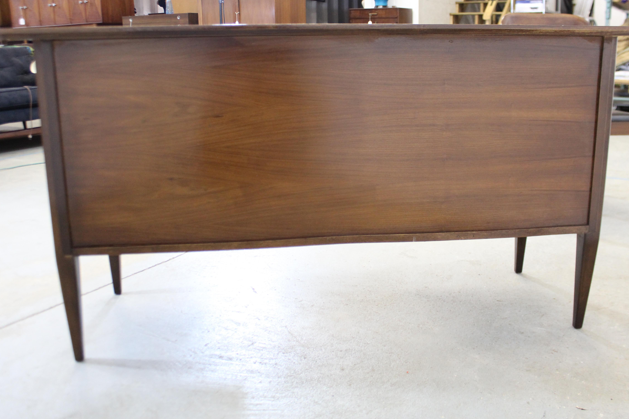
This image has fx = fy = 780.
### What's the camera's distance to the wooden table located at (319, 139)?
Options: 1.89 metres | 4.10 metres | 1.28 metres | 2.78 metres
1.89 metres

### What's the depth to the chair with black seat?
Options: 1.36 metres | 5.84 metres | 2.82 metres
2.82 metres

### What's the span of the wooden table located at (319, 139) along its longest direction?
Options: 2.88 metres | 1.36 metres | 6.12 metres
1.36 metres

